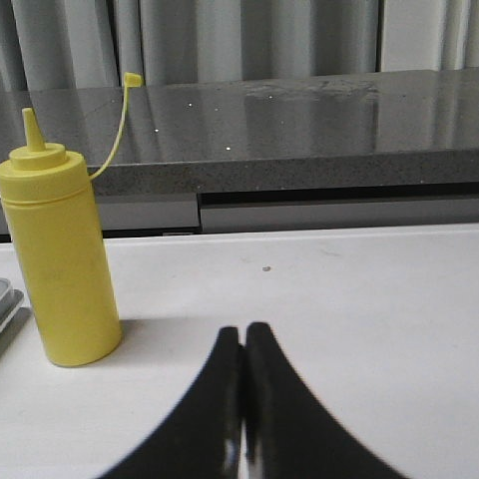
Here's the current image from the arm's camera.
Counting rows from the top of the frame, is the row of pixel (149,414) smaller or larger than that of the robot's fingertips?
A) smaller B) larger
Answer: B
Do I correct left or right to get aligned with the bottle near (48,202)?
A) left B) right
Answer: A
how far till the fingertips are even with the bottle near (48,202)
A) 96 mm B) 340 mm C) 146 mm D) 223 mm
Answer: D
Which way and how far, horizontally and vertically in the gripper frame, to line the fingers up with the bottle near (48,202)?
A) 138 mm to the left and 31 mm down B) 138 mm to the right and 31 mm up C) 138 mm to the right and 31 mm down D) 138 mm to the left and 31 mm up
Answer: A
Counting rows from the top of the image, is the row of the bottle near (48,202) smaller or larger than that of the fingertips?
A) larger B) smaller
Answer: B
